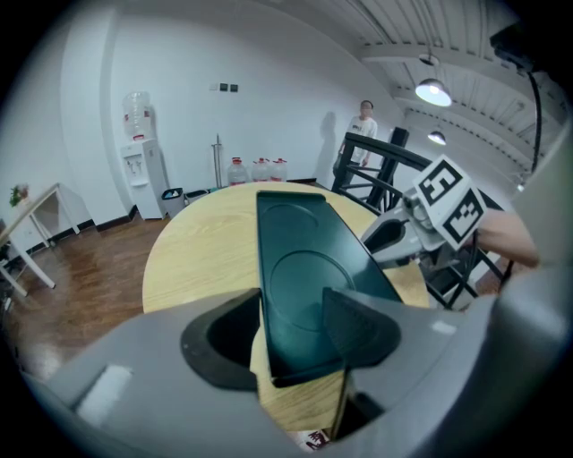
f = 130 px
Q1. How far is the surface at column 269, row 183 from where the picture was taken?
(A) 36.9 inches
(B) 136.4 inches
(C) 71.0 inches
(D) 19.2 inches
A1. D

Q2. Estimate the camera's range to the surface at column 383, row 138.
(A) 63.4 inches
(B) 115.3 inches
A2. B

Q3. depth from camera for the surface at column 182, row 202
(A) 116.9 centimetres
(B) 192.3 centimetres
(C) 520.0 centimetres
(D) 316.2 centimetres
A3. A

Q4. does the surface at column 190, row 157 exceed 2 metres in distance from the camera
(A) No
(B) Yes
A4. A

